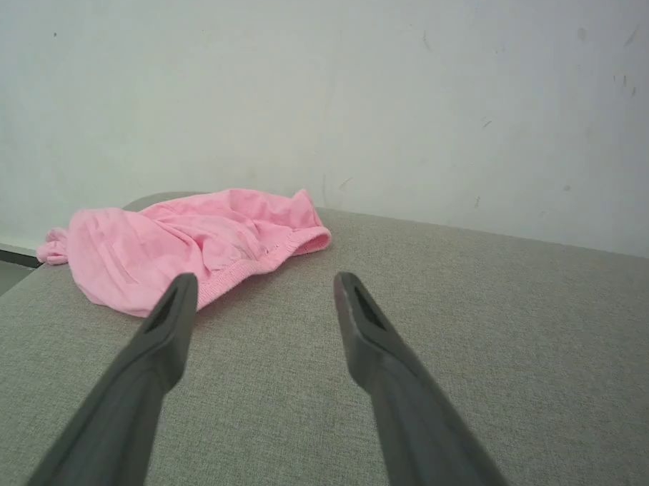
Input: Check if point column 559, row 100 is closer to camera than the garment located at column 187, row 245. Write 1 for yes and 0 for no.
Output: 0
